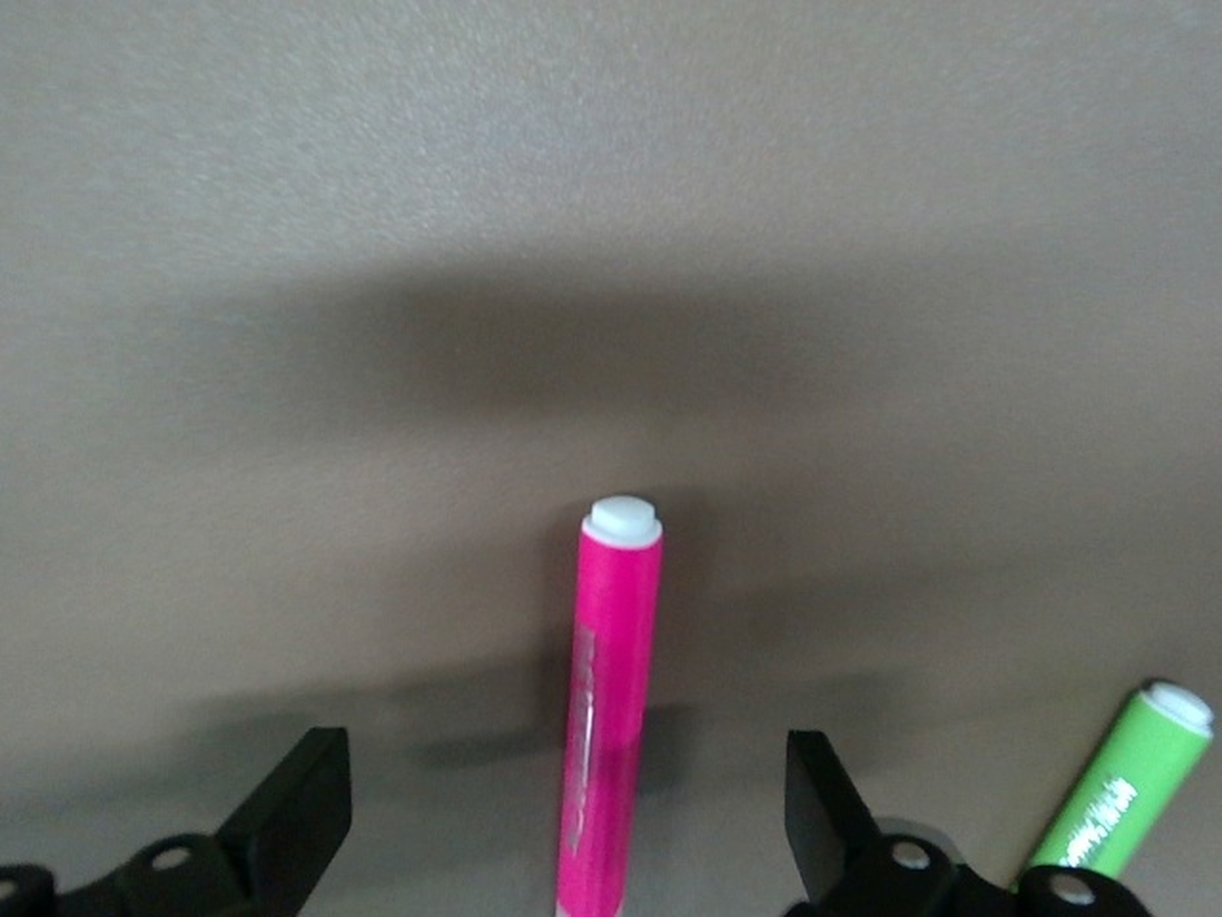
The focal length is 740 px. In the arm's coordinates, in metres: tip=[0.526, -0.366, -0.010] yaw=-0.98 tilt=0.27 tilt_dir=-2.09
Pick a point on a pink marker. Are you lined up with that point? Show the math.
Pink marker: at (615, 709)
Spot straight below the gripper: (570, 746)
Gap right in the picture ≈ 0.009 m
Gap up in the picture ≈ 0.018 m
Picture right, in the arm's axes = (cos(yaw), sin(yaw)) = (cos(-0.98), sin(-0.98)) = (0.557, -0.830)
Picture up, in the arm's axes = (-sin(yaw), cos(yaw)) = (0.830, 0.557)
Move = gap right × picture right + gap up × picture up = 0.009 × (0.557, -0.830) + 0.018 × (0.830, 0.557) = (0.020, 0.003) m
Target = tip + move = (0.526, -0.366) + (0.020, 0.003) = (0.546, -0.363) m
Length of the move = √(0.020² + 0.003²) = 0.02022 m
Lined up (within 0.02 m)? 0.02022 ≥ 0.02, so no
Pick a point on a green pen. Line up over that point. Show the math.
Green pen: at (1123, 784)
Spot straight below the gripper: (570, 746)
Gap right in the picture ≈ 0.131 m
Gap up in the picture ≈ -0.020 m
Picture right, in the arm's axes = (cos(yaw), sin(yaw)) = (cos(-0.98), sin(-0.98)) = (0.557, -0.830)
Picture up, in the arm's axes = (-sin(yaw), cos(yaw)) = (0.830, 0.557)
Move = gap right × picture right + gap up × picture up = 0.131 × (0.557, -0.830) + (-0.020) × (0.830, 0.557) = (0.056, -0.120) m
Target = tip + move = (0.526, -0.366) + (0.056, -0.120) = (0.582, -0.486) m
Length of the move = √(0.056² + (-0.120)²) = 0.132 m
Lined up already (within 0.02 m)? 0.132 ≥ 0.02, so no
